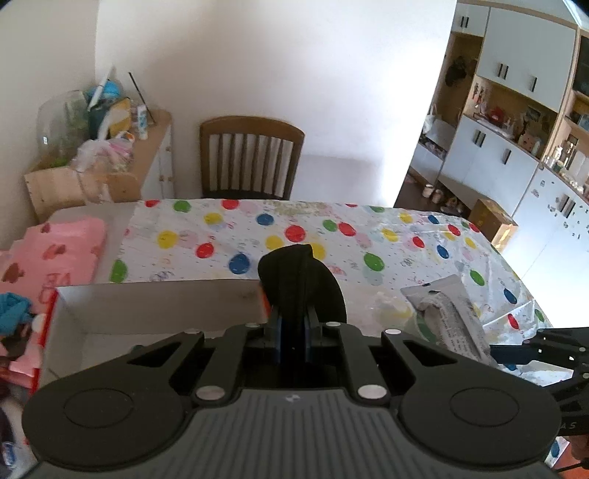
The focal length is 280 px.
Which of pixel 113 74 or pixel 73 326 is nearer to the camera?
pixel 73 326

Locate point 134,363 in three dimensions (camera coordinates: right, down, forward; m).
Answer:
(-0.048, 0.035, 0.068)

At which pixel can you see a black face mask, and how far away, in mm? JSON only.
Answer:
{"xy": [300, 284], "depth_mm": 142}

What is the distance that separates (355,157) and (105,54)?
4.246ft

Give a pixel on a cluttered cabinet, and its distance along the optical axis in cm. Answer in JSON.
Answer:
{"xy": [110, 147], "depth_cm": 56.0}

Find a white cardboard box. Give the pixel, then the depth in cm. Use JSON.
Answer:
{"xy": [147, 306], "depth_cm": 30.8}

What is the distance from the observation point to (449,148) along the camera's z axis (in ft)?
8.036

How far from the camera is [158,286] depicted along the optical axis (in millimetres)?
295

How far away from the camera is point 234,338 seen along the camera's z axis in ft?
0.288

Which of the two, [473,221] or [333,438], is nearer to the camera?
[333,438]

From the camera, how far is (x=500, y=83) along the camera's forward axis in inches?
62.00

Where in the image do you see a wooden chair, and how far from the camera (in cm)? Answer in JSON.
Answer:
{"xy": [250, 158], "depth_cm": 119.7}

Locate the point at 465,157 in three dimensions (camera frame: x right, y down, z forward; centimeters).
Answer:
(165.9, -84.2, 216.9)

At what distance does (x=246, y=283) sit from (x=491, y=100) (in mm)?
3040

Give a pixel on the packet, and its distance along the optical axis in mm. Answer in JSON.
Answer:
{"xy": [449, 317], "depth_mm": 192}

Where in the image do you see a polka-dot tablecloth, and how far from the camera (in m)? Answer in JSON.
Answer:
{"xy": [331, 236], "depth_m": 0.588}

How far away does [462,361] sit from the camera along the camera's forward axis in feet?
0.211

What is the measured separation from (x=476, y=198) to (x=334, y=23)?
6.653 ft

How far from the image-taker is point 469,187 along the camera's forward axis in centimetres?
218.0

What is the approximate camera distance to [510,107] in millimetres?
1766

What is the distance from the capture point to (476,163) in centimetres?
205.2

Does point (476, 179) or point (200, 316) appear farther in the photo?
point (476, 179)

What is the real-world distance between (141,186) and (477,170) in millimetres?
2595
